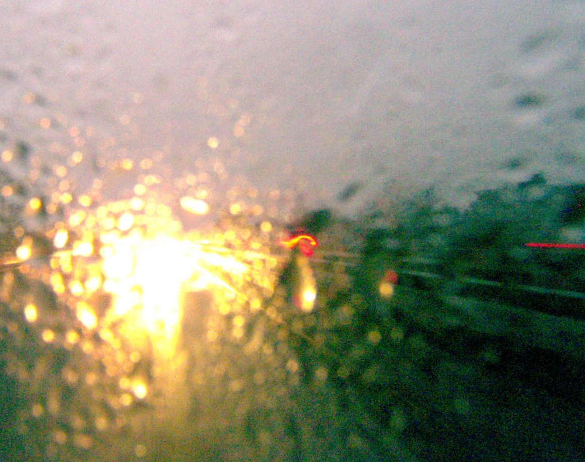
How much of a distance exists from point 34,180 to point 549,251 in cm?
3935

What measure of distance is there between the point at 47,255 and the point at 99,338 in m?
29.9

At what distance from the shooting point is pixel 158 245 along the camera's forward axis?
3447 cm

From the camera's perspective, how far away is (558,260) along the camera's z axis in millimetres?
14038

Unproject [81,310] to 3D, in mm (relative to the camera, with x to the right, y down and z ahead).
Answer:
(-4838, 1860, 9954)

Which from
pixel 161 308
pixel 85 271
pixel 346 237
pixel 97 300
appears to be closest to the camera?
pixel 161 308

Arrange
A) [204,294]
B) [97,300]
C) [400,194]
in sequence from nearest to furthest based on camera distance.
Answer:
[97,300] < [204,294] < [400,194]

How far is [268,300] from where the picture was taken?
11.4 meters

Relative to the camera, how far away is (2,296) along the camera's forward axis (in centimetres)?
1228

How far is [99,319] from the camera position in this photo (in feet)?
29.4

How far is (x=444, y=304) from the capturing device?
16.7 ft

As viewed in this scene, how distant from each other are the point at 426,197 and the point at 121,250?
46176 millimetres

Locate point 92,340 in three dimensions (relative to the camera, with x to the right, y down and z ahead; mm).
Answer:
(-3202, 1783, 6952)

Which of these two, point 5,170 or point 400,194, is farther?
point 400,194

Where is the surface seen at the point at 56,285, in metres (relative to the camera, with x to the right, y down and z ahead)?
(-8.50, 2.01, 15.35)

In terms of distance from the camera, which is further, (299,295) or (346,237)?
(346,237)

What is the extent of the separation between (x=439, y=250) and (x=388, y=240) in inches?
479

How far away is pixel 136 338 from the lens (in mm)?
7274

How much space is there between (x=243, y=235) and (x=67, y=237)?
25247 millimetres

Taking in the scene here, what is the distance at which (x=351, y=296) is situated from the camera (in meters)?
10.5

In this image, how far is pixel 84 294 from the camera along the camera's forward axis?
12.9 meters

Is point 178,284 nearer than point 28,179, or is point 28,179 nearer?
point 178,284

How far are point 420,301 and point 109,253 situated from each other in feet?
122
